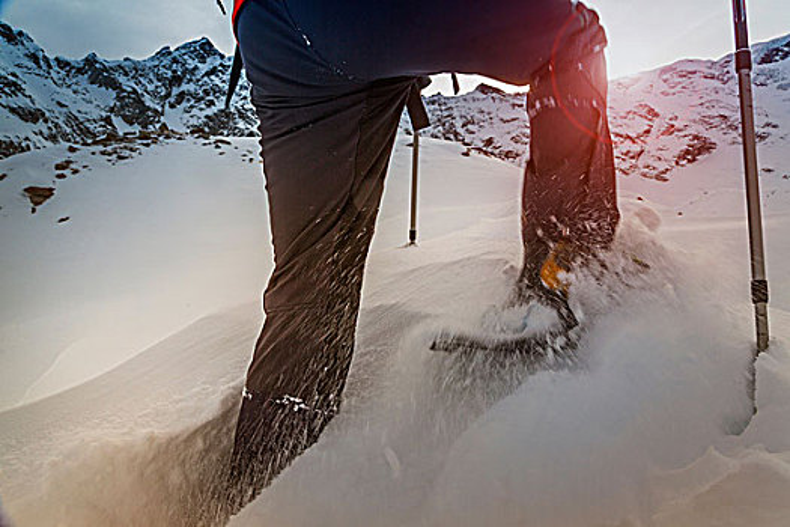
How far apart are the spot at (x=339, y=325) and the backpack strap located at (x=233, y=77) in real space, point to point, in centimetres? 51.0 cm.
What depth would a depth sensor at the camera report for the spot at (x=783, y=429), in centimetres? 63.9 cm.
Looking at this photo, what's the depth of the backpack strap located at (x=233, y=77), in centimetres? 95.2 cm.
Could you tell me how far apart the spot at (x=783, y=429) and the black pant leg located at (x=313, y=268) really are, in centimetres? 65.2 cm.
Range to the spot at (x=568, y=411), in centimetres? 72.3 cm.
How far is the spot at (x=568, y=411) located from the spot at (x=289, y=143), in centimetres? 56.3 cm.
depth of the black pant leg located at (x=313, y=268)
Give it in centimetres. 77.7 cm.
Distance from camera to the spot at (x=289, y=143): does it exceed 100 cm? No.
